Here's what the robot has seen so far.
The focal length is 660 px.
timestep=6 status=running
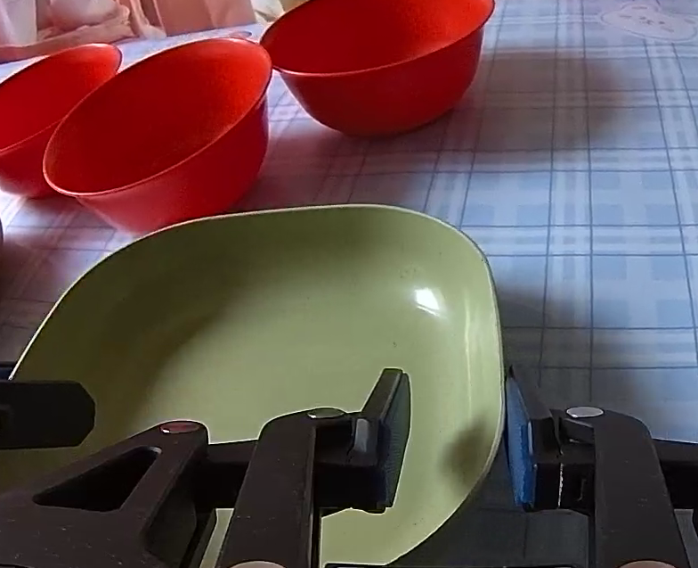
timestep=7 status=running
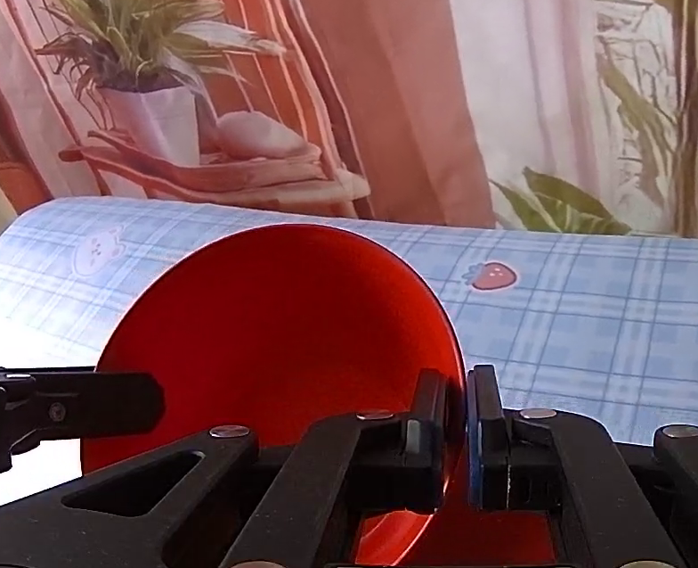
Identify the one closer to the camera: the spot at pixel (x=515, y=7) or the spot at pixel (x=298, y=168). The spot at pixel (x=515, y=7)
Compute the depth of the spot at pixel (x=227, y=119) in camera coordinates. 0.570 m
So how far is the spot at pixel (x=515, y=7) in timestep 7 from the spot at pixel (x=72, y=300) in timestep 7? 0.379 m
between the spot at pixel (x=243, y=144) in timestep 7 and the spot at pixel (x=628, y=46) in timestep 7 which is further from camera The spot at pixel (x=243, y=144) in timestep 7
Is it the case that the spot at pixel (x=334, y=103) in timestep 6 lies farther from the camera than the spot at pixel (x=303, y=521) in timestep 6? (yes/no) Yes
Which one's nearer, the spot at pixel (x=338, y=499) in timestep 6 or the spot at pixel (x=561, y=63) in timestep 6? The spot at pixel (x=338, y=499) in timestep 6
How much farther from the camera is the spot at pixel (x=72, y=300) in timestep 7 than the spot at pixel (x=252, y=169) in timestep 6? 0.197 m
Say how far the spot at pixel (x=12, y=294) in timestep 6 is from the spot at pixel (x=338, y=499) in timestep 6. 0.269 m
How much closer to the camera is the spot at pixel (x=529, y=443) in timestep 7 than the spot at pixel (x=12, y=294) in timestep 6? 0.208 m
